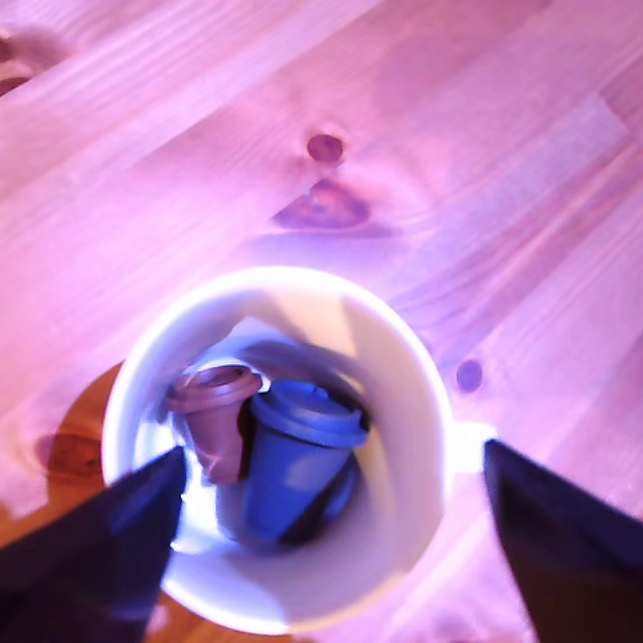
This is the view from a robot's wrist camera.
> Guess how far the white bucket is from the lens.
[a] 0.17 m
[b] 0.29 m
a
